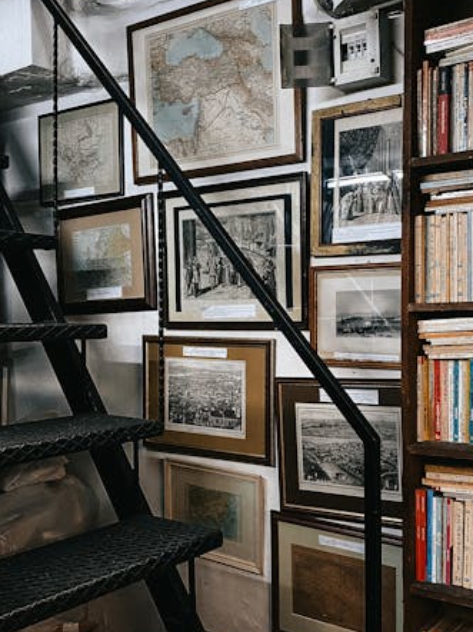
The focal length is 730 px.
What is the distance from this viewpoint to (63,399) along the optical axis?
8.93 feet

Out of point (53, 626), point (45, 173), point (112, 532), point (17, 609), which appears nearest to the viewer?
point (17, 609)

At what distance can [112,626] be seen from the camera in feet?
7.76

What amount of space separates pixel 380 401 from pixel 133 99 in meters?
1.30

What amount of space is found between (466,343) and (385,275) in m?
0.37

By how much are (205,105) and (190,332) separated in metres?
0.72

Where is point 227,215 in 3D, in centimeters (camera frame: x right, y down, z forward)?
(-3, -31, 226)

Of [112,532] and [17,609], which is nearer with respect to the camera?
[17,609]

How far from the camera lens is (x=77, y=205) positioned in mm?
2661

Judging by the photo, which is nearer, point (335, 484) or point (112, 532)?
point (112, 532)

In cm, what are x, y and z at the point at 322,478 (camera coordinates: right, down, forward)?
(25, 47, 208)

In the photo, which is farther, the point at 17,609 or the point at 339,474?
the point at 339,474

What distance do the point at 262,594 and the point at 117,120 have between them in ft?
5.37

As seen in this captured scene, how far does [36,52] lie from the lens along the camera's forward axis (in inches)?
92.3

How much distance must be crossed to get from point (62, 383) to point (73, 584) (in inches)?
29.6

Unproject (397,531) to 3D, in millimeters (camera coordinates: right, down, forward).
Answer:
(437, 583, 1955)

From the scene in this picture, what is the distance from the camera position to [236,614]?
7.47 feet

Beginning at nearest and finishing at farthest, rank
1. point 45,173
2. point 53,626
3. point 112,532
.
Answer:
point 112,532 < point 53,626 < point 45,173

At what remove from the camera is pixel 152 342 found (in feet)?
8.06

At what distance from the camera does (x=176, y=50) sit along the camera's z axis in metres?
2.34

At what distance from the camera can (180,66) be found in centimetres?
234

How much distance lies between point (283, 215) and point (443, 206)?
0.57m

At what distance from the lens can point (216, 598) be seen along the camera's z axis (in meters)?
2.32
